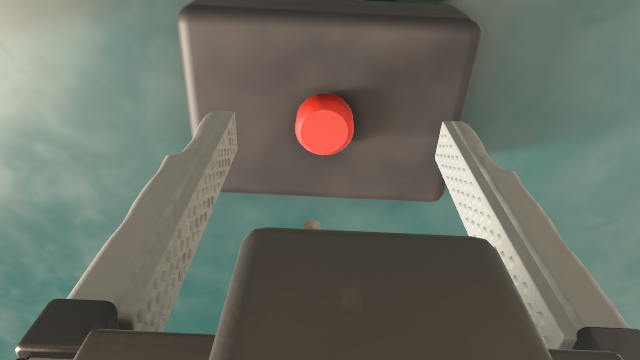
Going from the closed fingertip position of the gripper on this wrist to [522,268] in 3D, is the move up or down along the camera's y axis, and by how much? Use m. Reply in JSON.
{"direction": "down", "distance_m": 0.038}

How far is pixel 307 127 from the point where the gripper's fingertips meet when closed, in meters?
0.031

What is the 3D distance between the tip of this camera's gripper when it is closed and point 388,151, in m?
0.056

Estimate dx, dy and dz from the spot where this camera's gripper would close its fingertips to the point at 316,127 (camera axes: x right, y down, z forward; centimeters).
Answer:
(-0.9, -0.6, 2.7)

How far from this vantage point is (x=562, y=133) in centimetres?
26.3

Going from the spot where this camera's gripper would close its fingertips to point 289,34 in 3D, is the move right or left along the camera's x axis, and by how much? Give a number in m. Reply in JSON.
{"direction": "left", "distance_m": 0.021}

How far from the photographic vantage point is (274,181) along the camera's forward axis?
0.227 meters

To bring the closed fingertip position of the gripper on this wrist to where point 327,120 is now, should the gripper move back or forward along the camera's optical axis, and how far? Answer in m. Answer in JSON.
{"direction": "forward", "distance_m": 0.025}

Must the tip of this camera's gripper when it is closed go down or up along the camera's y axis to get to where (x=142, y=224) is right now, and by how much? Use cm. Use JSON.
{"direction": "down", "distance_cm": 2.9}

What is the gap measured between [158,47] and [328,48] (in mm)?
110

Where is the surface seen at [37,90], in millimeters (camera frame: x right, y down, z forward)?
(-173, -55, 255)

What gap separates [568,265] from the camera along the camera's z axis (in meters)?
0.094

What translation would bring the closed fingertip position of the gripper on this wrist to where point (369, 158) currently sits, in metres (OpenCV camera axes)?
(0.019, 0.007, 0.051)

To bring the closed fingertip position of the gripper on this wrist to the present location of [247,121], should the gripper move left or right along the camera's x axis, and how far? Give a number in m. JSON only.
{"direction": "left", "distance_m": 0.043}

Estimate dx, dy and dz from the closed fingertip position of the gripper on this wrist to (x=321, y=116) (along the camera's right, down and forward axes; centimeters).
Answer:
(-0.6, -1.1, 2.4)

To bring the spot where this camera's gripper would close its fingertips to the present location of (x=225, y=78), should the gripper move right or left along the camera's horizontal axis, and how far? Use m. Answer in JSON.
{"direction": "left", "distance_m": 0.052}

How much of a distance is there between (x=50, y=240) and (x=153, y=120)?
0.141 metres

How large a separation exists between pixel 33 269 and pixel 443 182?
323 millimetres

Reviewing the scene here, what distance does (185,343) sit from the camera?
6.2 centimetres

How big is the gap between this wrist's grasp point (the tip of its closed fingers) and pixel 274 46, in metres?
0.055
